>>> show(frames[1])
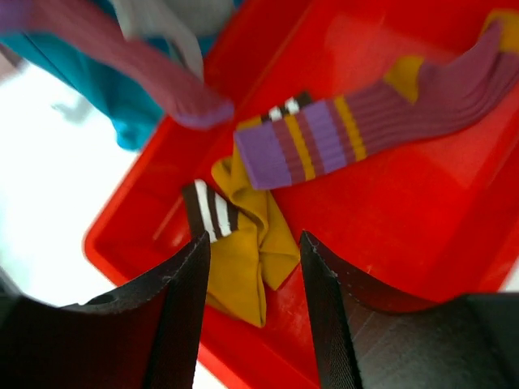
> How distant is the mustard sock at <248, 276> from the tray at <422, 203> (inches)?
6.8 in
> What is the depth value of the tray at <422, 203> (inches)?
11.3 in
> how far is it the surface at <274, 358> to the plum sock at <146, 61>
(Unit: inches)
10.4 in
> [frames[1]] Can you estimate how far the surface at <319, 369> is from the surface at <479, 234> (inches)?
8.1 in
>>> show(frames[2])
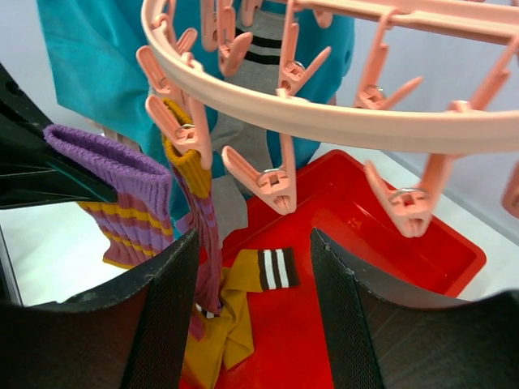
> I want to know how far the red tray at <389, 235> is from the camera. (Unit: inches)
21.6 in
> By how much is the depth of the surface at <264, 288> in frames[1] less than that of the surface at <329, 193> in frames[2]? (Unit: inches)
11.9 in
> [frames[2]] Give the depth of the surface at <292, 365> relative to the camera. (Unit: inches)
16.4 in
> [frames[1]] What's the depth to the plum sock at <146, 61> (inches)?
9.0 in
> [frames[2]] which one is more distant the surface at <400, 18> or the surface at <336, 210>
The surface at <336, 210>
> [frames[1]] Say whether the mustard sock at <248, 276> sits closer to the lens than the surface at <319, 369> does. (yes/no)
No
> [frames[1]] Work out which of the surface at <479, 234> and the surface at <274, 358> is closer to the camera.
The surface at <479, 234>
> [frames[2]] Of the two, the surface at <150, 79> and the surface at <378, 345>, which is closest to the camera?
The surface at <378, 345>
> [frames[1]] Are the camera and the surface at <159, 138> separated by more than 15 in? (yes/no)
No
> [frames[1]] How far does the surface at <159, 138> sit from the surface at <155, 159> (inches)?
0.8 in
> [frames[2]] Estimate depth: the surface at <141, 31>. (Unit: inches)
11.6 in
